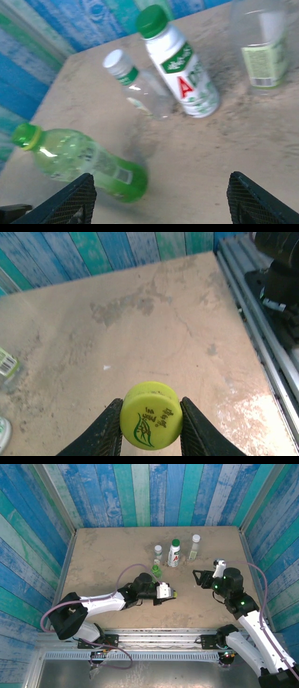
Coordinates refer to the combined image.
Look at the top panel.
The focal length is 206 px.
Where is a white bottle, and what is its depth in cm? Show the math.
Pixel: (181, 72)
Opposite edges: (160, 72), (193, 52)
Size in pixels = sqrt((193 - 160)^2 + (72 - 52)^2) = 39 px
Real size: about 5.4 cm
Depth = focal length * real size / size in pixels = 206 * 5.4 / 39 = 28.5 cm
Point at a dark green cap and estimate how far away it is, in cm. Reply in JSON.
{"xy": [151, 20], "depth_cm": 24.0}
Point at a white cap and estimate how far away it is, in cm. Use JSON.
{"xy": [115, 59], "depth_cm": 31.8}
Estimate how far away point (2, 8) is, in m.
0.72
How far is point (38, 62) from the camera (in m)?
0.83
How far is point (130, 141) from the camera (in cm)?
43.8
